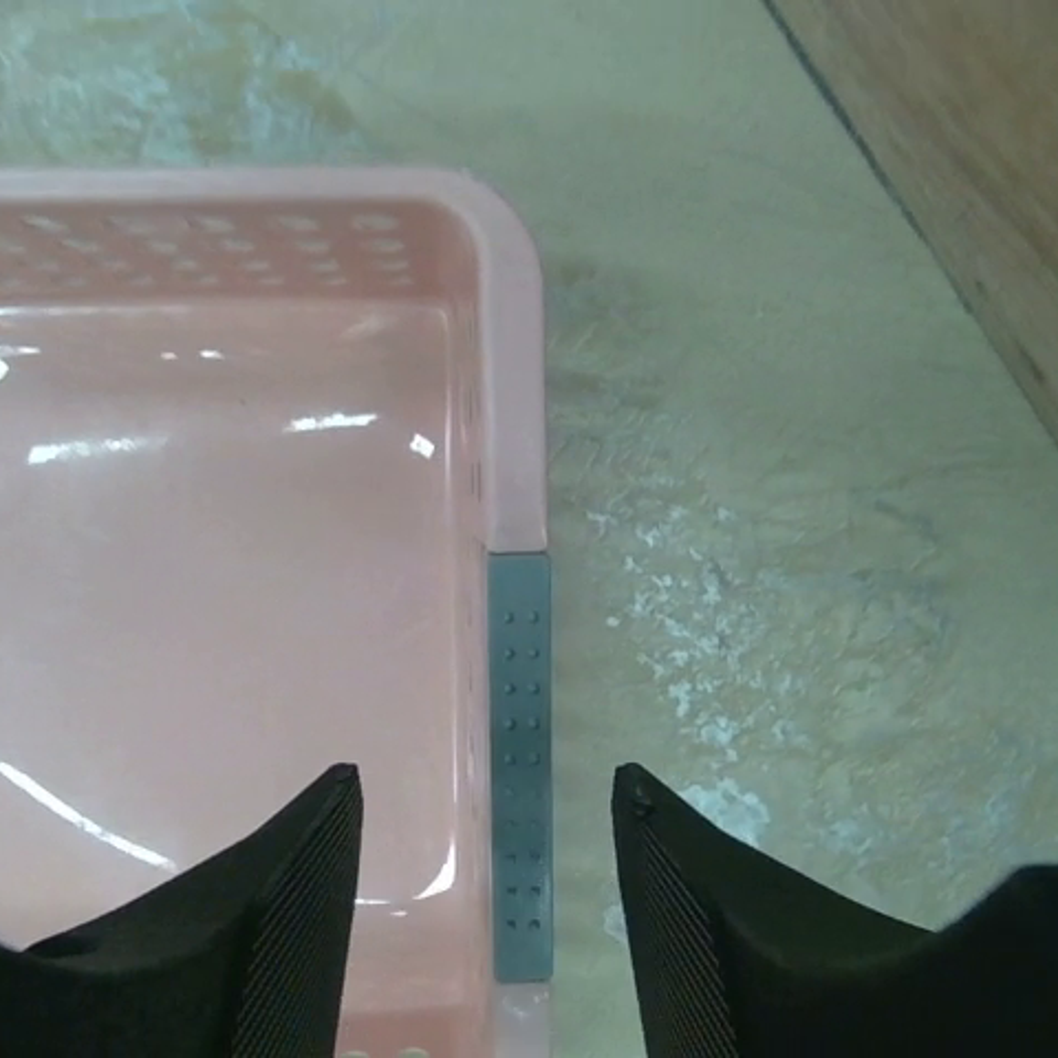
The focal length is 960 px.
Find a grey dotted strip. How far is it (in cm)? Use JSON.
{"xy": [519, 761], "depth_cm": 16.5}
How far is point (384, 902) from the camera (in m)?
0.258
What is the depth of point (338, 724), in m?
0.252
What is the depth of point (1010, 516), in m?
0.256
